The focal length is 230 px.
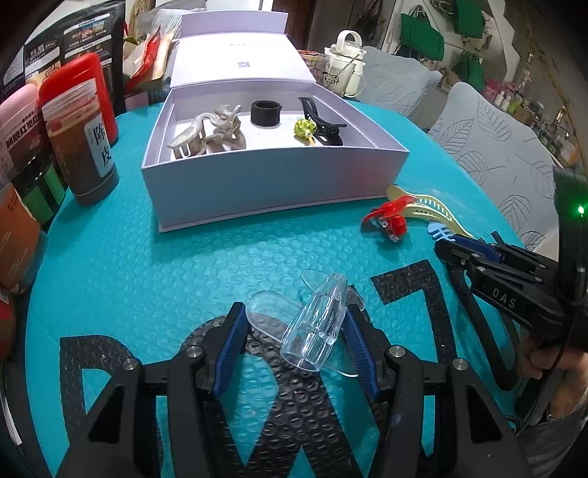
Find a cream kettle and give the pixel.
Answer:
(347, 50)

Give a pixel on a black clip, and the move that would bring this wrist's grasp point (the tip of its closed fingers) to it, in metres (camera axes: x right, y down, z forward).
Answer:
(322, 124), offset (0.037, -0.190, 0.120)

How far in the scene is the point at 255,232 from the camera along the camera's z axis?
0.165 m

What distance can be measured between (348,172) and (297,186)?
0.149ft

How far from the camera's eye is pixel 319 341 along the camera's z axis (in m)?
0.099

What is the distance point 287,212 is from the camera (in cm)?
18.2

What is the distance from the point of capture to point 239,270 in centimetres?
14.5

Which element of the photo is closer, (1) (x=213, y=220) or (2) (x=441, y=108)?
(1) (x=213, y=220)

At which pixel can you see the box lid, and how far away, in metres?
(235, 62), 0.256 metres

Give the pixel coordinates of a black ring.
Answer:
(265, 112)

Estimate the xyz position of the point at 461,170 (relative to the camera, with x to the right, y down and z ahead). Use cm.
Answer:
(31.7, -14.6, 31.6)

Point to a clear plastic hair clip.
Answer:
[316,324]

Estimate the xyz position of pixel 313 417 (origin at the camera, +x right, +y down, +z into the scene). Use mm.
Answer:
(11, 92, 97)

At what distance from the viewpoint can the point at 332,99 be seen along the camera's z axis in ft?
0.868

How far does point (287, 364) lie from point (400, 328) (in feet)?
0.266

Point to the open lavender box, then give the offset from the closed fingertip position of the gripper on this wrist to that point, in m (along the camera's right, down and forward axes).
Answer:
[279, 184], offset (-0.009, -0.082, 0.030)

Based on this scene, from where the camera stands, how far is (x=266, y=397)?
4.00 inches

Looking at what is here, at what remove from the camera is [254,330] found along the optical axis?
0.405ft

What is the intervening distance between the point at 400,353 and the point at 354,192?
156 millimetres

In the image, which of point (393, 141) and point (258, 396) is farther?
point (393, 141)

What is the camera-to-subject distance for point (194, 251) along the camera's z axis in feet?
0.484

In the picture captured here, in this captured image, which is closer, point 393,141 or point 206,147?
point 393,141

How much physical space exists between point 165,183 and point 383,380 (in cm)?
15.5
